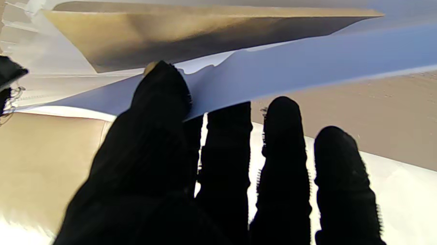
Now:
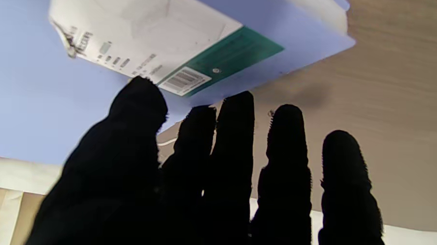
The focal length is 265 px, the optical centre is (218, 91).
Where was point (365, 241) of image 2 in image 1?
on the gripper
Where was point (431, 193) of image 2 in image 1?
out of view
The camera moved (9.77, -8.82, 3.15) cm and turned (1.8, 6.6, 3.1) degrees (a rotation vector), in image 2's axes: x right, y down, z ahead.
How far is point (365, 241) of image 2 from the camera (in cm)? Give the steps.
Match in image 1: it moves with the camera, so can't triangulate
Depth ≈ 9.9 cm
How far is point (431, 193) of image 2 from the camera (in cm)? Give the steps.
Match in image 1: out of view, so can't triangulate
Depth ≈ 27.4 cm
